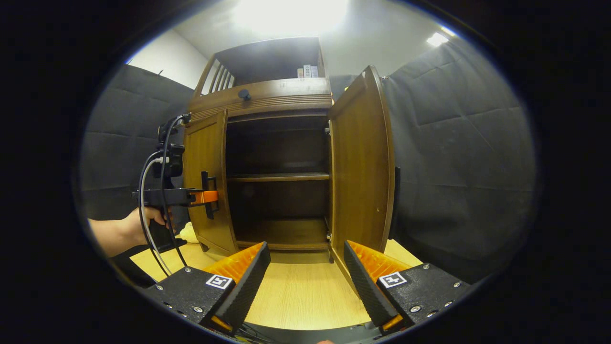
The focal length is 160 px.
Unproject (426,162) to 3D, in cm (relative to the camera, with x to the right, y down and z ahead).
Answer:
(65.4, -8.4, 64.8)

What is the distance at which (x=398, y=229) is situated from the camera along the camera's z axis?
0.83 metres

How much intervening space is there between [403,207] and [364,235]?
763 mm

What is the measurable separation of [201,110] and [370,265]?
61.1 cm

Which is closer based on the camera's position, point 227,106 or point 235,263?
point 235,263

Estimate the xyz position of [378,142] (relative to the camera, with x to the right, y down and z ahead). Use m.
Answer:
(0.103, -0.054, 0.197)

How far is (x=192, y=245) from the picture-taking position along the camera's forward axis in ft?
1.64

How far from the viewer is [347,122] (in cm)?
30.7

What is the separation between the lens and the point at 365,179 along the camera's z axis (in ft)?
0.82

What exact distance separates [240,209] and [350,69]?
1544 millimetres

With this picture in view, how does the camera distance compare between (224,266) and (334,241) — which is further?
(334,241)

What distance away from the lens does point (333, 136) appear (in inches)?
16.72

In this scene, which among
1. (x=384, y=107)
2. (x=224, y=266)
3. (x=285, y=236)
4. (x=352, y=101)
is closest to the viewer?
(x=224, y=266)

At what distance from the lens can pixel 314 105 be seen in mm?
418

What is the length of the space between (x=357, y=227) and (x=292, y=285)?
0.33 metres

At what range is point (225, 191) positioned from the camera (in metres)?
0.30

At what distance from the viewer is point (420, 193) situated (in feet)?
2.24

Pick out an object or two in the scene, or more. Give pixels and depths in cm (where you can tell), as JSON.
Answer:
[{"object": "shoe cabinet", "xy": [277, 167], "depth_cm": 78.1}, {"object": "pale wooden floor", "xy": [306, 292], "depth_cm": 33.6}, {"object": "dark cloth wall", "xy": [458, 157]}]
